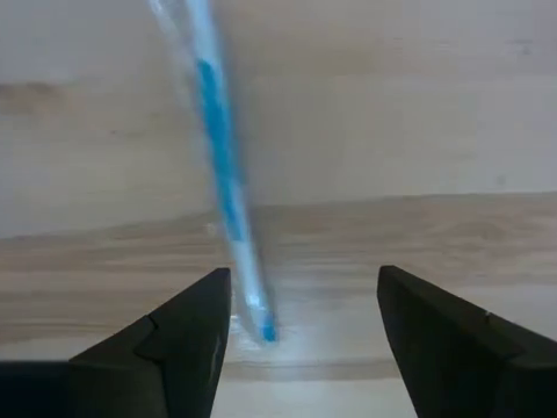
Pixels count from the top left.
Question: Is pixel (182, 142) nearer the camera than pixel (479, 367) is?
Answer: no

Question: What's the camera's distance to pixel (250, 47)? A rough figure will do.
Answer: Pixel (250, 47) sits about 0.11m away.

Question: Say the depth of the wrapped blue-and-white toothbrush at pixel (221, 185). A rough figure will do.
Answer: Approximately 0.14m.

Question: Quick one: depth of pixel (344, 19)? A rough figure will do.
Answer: 0.11m, roughly.

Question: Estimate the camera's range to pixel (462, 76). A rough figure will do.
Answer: About 0.12m from the camera.

